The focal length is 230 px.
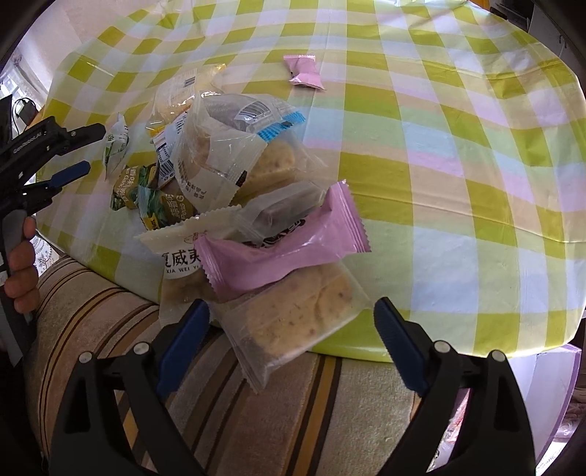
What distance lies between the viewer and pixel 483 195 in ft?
0.461

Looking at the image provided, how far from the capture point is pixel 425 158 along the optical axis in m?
0.158

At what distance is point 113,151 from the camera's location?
0.566ft

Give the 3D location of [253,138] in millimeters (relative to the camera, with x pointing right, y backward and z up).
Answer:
(-20, -109, 54)

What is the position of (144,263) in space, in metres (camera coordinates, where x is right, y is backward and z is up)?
(-0.118, -0.152, -0.017)

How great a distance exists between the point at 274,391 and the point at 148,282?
0.121 meters

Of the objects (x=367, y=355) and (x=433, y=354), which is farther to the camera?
(x=367, y=355)

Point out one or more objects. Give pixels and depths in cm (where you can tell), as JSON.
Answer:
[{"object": "checked table", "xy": [458, 183], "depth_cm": 14.7}, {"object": "long pink wrapper", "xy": [282, 253], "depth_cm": 10.4}, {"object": "clear biscuit packet", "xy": [293, 322]}, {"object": "striped cushion", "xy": [293, 414], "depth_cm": 8.7}]

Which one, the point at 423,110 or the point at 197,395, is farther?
the point at 423,110

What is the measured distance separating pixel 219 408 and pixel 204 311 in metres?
0.052

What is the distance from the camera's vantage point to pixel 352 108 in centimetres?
18.4

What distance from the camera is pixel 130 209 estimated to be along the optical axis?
0.172 metres

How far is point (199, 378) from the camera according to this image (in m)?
0.098

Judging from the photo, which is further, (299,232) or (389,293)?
(389,293)

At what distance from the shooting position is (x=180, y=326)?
0.080m

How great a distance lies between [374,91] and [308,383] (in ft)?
0.876

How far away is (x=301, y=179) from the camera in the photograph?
152mm

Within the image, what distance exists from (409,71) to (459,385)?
33.0 cm
